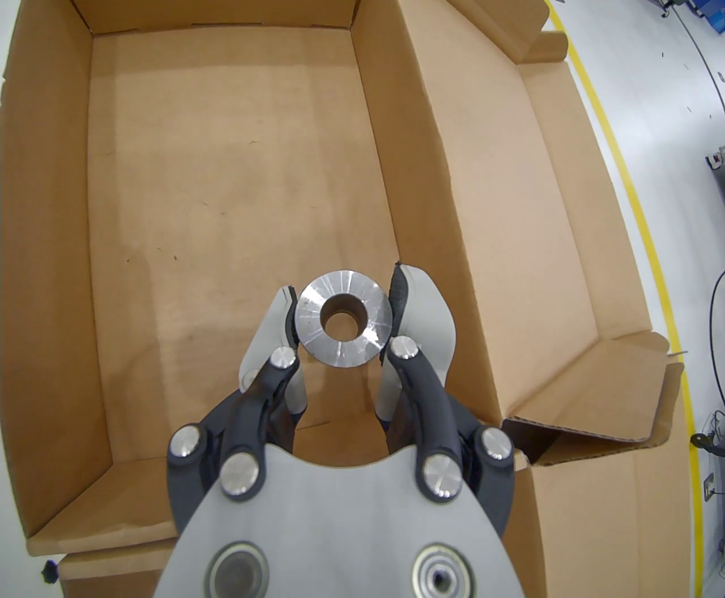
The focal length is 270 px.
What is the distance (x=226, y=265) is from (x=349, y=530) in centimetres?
16.6

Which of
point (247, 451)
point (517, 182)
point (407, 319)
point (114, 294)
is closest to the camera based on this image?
point (247, 451)

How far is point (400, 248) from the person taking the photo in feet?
0.659

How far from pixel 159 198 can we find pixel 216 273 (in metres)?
0.063

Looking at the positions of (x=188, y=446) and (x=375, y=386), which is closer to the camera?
(x=188, y=446)

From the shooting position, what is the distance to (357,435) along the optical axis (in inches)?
6.28

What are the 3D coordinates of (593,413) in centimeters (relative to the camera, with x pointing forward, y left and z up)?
(12.9, -12.3, -6.4)

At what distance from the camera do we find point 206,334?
0.561ft

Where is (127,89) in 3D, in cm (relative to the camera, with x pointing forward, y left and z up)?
(18.0, 16.1, 14.2)

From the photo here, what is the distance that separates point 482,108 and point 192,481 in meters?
0.251

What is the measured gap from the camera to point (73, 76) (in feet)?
0.516

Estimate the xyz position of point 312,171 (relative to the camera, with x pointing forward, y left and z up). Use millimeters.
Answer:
(199, 30, 86)

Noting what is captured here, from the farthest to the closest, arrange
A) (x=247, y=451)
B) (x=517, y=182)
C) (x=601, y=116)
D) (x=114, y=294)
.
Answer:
1. (x=601, y=116)
2. (x=517, y=182)
3. (x=114, y=294)
4. (x=247, y=451)

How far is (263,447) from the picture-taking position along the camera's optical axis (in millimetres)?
64

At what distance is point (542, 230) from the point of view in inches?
8.22

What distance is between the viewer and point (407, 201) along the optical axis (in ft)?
0.605

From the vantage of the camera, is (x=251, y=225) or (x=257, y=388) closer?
(x=257, y=388)

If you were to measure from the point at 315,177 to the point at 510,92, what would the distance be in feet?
0.678

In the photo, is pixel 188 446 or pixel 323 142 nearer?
pixel 188 446

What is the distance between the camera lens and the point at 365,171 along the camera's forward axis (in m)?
0.208

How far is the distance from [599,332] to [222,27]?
1.411 ft

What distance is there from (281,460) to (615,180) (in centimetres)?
178.7

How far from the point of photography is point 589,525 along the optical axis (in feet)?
0.519
